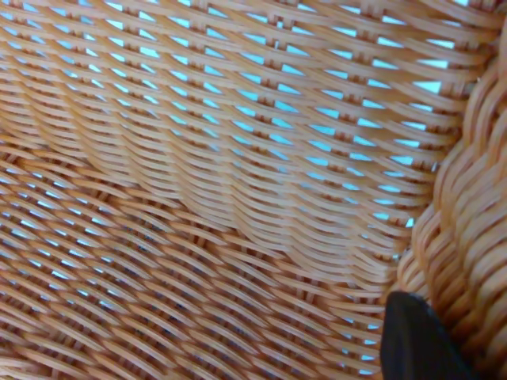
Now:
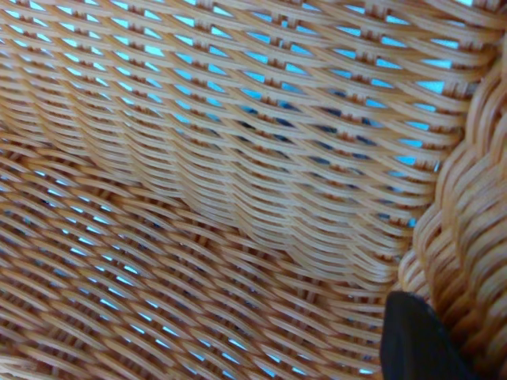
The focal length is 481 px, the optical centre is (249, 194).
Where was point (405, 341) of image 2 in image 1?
on the gripper
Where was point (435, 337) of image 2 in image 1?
on the gripper
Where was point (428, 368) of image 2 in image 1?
on the gripper
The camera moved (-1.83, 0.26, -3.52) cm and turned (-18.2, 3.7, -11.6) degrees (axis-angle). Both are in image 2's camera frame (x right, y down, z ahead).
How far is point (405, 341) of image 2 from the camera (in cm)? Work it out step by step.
In image 1: it moves with the camera, so can't triangulate
Depth ~ 10.0 cm
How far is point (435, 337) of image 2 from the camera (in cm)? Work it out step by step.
In image 1: it moves with the camera, so can't triangulate
Depth ~ 9.9 cm
